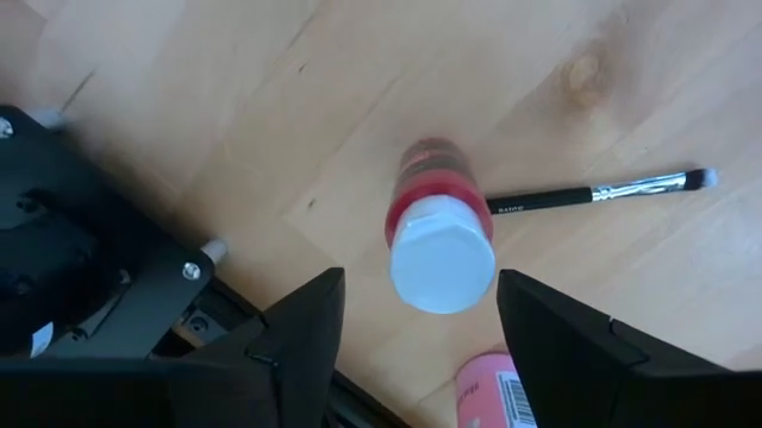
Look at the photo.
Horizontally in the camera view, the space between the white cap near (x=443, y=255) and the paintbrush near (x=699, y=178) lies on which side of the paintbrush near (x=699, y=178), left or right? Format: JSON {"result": "left"}
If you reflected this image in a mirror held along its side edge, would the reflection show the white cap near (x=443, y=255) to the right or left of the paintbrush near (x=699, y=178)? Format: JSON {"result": "right"}
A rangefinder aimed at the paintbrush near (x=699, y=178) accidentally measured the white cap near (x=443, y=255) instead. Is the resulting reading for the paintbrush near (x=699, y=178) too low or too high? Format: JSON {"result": "too low"}
